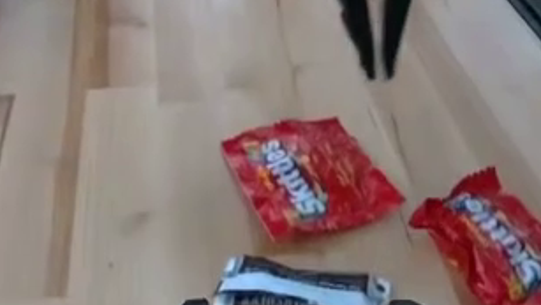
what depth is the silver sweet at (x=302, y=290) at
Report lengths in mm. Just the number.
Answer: 242
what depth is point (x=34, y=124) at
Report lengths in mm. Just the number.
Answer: 332
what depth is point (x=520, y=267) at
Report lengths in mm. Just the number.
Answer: 258
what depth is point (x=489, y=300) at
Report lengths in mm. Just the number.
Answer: 245
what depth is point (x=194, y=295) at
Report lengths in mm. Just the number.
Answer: 251
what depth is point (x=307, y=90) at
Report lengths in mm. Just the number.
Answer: 368
